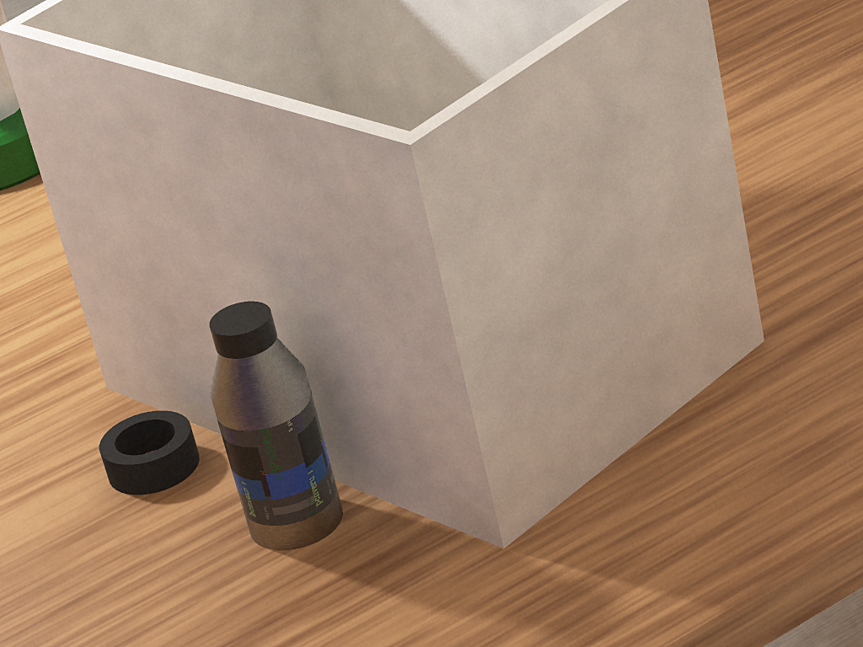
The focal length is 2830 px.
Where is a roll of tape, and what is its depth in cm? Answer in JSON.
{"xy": [156, 464], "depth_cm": 143.5}
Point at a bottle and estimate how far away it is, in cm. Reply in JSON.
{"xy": [271, 431], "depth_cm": 134.0}
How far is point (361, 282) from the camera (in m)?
1.311
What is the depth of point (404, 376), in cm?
132.6
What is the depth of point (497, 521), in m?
1.333
